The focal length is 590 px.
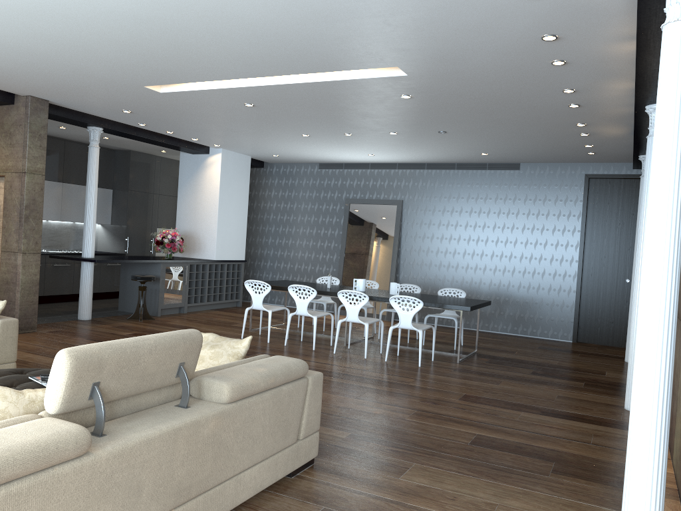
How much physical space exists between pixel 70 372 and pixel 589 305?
9207mm

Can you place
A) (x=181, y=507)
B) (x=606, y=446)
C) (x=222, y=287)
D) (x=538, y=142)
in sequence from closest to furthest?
(x=181, y=507) < (x=606, y=446) < (x=538, y=142) < (x=222, y=287)

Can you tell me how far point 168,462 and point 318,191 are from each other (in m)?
9.77

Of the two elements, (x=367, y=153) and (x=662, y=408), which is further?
(x=367, y=153)

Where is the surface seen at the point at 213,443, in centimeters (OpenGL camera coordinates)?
(-60, -88, -277)

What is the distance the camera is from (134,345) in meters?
2.51

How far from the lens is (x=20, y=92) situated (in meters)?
7.26

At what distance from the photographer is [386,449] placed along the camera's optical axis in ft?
13.5

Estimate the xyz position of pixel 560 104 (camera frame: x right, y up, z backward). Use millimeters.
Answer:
(2294, 1572, -6155)

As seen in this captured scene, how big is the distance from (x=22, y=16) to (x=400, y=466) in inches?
171

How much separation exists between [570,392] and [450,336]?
3486mm

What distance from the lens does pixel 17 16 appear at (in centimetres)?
457

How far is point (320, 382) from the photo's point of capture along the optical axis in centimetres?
371

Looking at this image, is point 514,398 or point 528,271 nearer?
point 514,398

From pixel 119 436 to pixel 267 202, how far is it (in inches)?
409

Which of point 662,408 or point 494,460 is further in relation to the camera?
point 494,460

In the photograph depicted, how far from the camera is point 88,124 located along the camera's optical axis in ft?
28.2

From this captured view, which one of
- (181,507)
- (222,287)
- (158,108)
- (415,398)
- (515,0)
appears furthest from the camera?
(222,287)

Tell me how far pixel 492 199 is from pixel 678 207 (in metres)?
7.70

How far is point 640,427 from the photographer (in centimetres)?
293

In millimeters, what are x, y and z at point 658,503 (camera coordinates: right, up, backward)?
(1564, -1220, -2905)

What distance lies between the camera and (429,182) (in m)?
11.0

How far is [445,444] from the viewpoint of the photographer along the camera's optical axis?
169 inches
